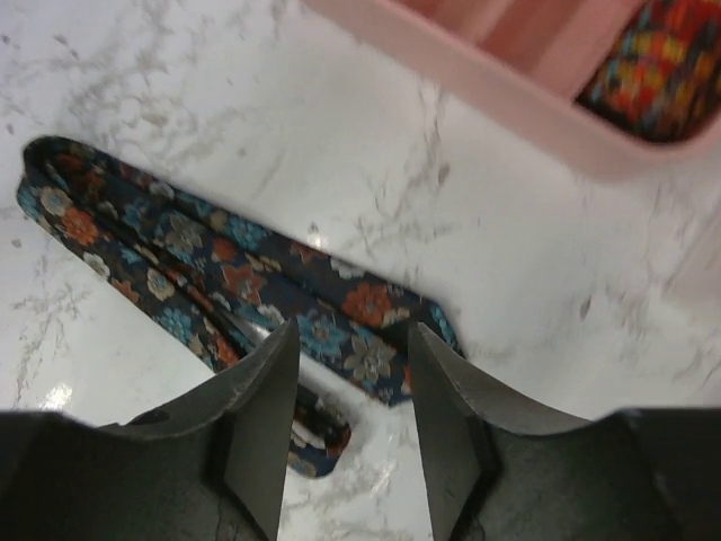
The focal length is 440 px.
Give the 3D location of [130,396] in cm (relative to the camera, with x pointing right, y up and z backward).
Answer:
(-18.3, -10.0, -35.0)

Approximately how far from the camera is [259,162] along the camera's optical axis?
337mm

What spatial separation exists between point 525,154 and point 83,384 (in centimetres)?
38.6

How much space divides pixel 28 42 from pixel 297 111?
27.1 centimetres

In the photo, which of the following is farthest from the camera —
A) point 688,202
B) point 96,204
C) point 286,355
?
point 96,204

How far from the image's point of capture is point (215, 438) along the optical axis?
0.204ft

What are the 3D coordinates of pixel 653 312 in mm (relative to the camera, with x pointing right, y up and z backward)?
(186, -26, -274)

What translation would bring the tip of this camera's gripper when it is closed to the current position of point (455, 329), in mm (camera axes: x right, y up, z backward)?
(68, -19, -150)

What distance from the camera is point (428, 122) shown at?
12.28 inches

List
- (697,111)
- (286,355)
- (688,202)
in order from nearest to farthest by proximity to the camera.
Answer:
(286,355), (697,111), (688,202)

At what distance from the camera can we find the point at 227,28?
35.1 centimetres

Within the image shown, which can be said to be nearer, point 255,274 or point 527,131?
point 527,131

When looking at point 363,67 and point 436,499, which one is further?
point 363,67

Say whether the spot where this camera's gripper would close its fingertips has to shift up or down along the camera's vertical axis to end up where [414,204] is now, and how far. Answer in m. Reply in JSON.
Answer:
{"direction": "up", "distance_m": 0.068}

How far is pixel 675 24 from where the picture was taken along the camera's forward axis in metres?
0.188

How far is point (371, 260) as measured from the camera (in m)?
0.314

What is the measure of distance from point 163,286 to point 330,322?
0.428ft

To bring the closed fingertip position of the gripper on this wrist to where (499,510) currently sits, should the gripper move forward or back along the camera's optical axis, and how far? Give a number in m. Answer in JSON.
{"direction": "back", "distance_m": 0.088}

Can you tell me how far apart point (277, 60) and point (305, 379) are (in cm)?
24.4

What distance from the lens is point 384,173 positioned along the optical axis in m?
0.316

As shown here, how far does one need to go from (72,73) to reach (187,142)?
0.135 meters

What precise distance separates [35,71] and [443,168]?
1.223 feet

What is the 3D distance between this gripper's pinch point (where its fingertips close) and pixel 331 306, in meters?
0.162

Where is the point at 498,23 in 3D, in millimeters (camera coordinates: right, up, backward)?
(96, 170, -298)

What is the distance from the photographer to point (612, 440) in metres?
0.036

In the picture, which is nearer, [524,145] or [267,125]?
[524,145]

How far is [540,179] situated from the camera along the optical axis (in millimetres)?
293
